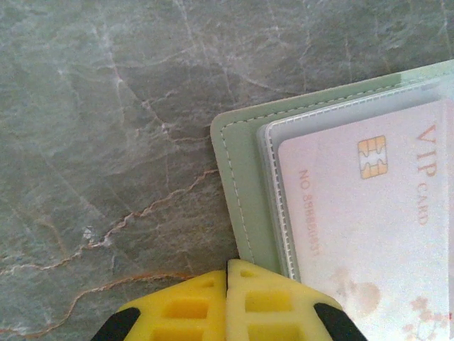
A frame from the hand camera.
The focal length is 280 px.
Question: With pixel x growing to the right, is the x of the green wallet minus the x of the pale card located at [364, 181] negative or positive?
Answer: Negative.

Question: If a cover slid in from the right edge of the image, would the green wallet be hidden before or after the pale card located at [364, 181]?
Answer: After.

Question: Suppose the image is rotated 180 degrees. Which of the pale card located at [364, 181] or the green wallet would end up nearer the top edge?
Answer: The pale card.

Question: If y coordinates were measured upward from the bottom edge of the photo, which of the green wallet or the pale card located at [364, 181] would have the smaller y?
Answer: The pale card.

